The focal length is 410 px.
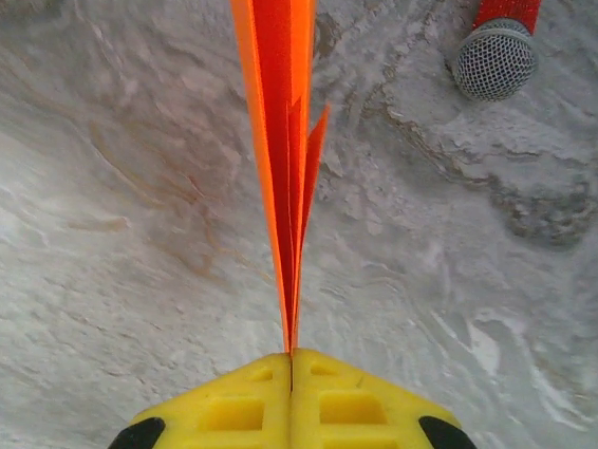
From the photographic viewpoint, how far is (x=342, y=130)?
0.250m

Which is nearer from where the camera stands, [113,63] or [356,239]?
[113,63]

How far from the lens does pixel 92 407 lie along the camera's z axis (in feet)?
0.573

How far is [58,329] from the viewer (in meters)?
0.174

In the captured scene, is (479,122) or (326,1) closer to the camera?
(326,1)

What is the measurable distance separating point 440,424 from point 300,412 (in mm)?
21

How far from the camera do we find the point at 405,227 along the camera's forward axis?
0.257 m

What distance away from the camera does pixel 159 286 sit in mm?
194

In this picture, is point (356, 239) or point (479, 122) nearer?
point (356, 239)

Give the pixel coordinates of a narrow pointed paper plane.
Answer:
(279, 120)

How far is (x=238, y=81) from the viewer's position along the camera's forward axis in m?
0.227

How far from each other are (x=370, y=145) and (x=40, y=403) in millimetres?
214

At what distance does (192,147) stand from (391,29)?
16.5cm

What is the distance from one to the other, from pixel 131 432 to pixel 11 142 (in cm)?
17.0

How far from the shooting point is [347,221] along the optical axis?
0.241m

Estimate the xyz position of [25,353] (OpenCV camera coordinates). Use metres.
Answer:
(-0.114, 0.054, 0.168)

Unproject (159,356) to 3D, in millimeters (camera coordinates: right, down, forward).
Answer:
(-65, 61, 189)

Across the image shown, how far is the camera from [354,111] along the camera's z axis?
0.256 meters
